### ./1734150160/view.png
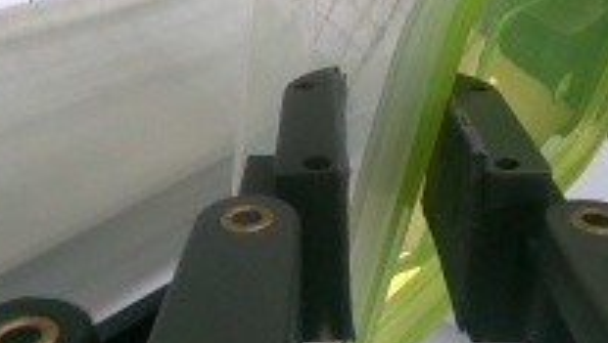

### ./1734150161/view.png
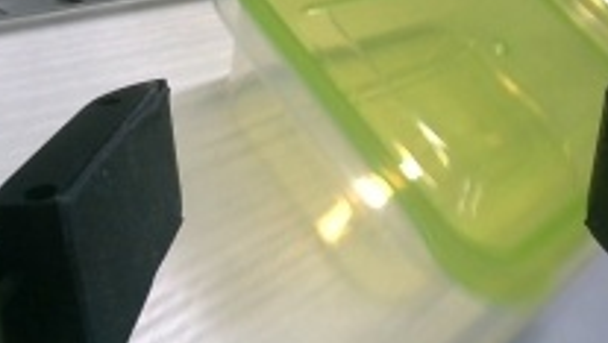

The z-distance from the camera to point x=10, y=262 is 8 centimetres.
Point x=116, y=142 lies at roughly 9 centimetres from the camera.
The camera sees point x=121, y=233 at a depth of 9 centimetres.
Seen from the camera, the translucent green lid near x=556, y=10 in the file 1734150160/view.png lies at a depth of 18 centimetres.
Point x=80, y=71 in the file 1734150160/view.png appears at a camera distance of 38 centimetres.
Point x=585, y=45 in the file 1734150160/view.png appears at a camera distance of 19 centimetres.
